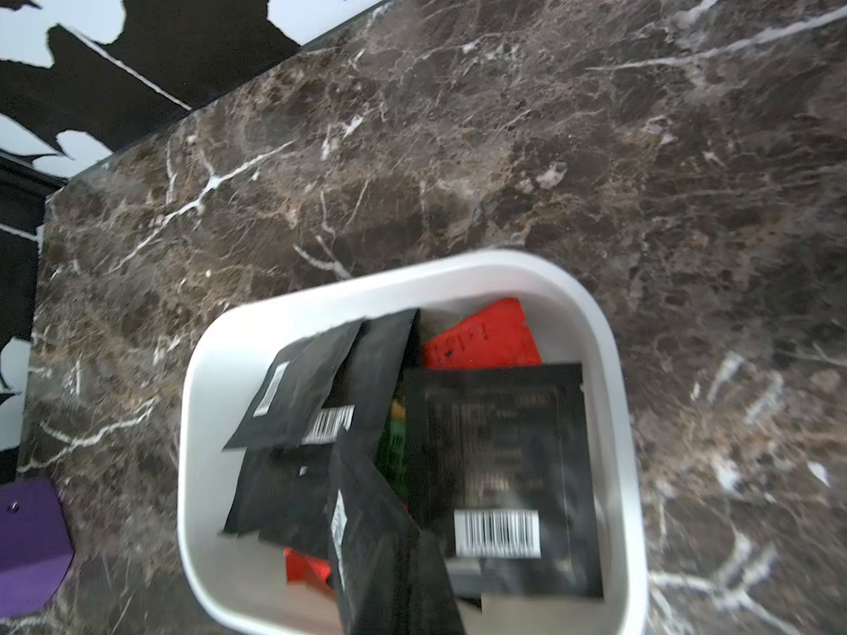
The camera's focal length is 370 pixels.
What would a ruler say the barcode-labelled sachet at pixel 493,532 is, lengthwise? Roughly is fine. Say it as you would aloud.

four centimetres

